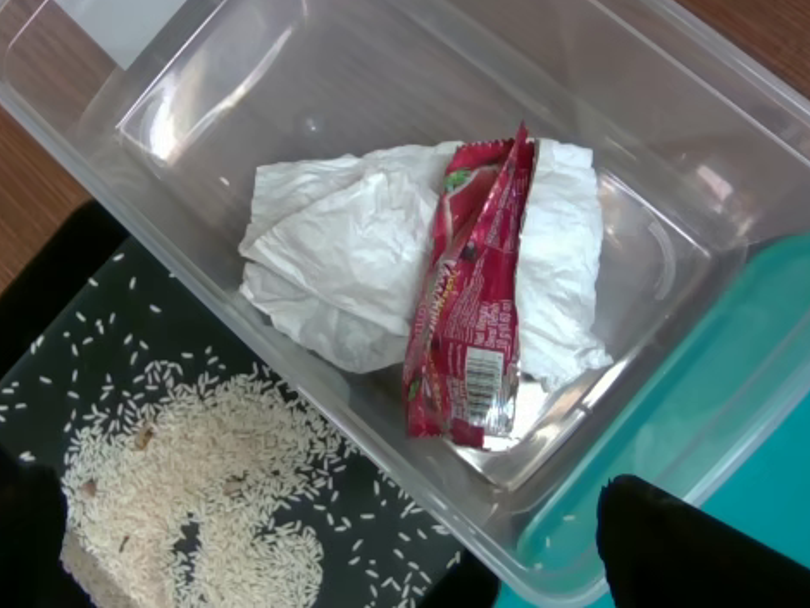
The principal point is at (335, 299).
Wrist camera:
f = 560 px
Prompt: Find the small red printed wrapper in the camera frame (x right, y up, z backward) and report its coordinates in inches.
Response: (2.3, 0.0, -9.4)

